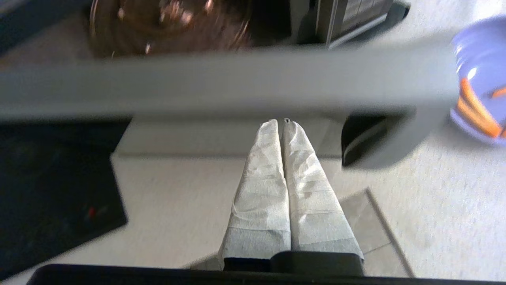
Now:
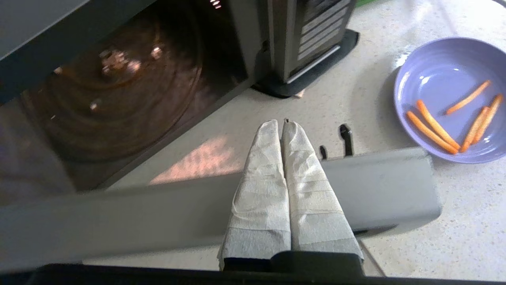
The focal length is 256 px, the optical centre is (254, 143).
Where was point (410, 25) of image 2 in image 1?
[467, 3]
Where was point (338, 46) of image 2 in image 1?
[386, 16]
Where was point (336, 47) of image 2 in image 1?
[383, 16]
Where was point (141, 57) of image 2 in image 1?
[194, 8]
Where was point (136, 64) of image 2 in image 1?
[190, 14]
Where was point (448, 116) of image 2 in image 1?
[494, 100]
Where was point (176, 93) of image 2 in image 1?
[222, 44]
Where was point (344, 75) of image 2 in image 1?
[388, 47]
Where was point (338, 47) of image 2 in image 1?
[386, 16]
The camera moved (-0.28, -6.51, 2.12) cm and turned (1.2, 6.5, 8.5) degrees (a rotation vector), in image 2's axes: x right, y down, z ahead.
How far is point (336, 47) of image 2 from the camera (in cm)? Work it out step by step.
In image 1: (383, 16)
Lens distortion: small
With the camera's turn undone = (383, 16) rotated by (-1.2, -6.5, -8.5) degrees = (329, 13)
Disparity in y = 13 - 47 = -34 px
Pixels from centre = 13 - 143 = -130 px
Depth = (focal length * move down - pixels from centre * move ahead) / disparity = (256 * (-6.51) - (-130) * 2.12) / (-34) = (-1666.56 - (-275.6)) / (-34) = -1390.96 / (-34) = 40.9 cm
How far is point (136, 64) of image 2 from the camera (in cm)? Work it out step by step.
In image 1: (190, 14)
Lens distortion: small
With the camera's turn undone = (190, 14) rotated by (-1.2, -6.5, -8.5) degrees = (140, 29)
Disparity in y = 29 - 64 = -35 px
Pixels from centre = 29 - 143 = -114 px
Depth = (focal length * move down - pixels from centre * move ahead) / disparity = (256 * (-6.51) - (-114) * 2.12) / (-35) = (-1666.56 - (-241.68)) / (-35) = -1424.88 / (-35) = 40.7 cm
